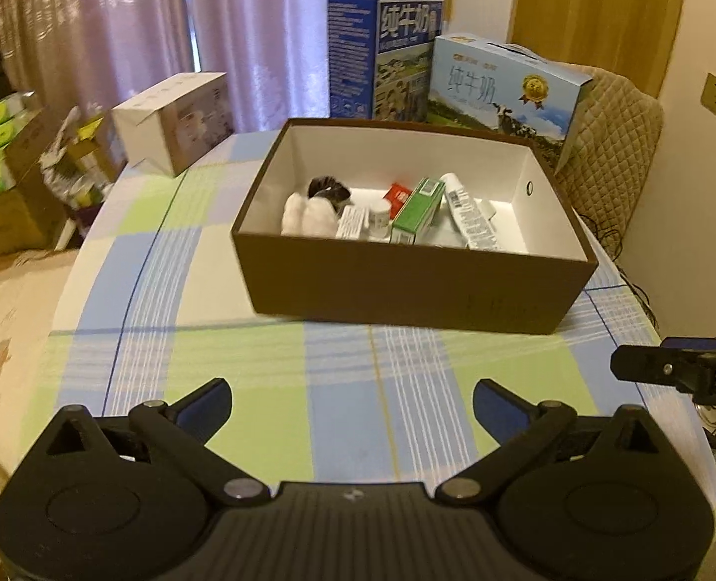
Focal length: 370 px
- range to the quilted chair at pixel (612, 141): 69.8 centimetres
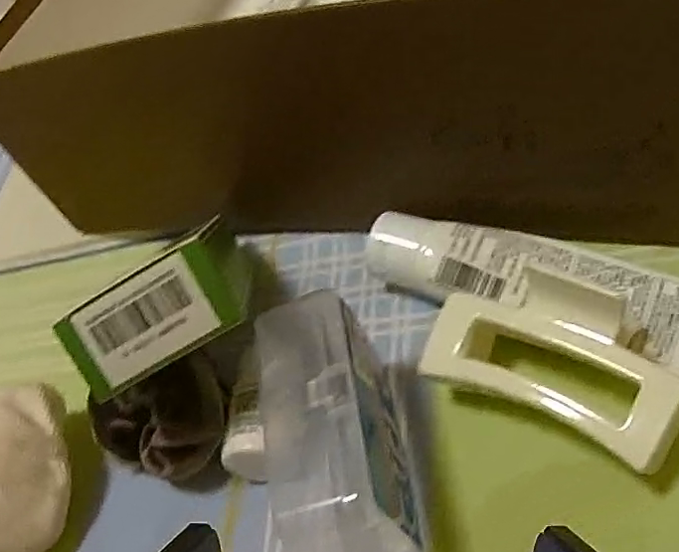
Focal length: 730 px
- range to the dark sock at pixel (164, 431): 25.9 centimetres
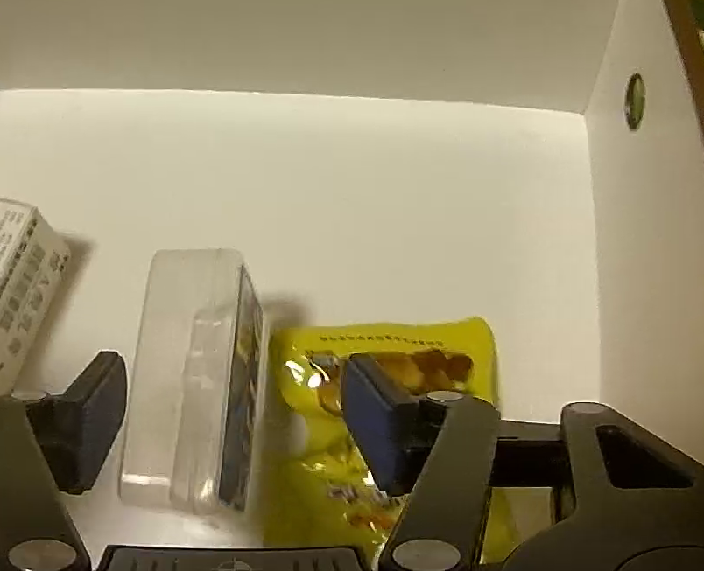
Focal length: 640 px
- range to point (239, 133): 29.3 centimetres
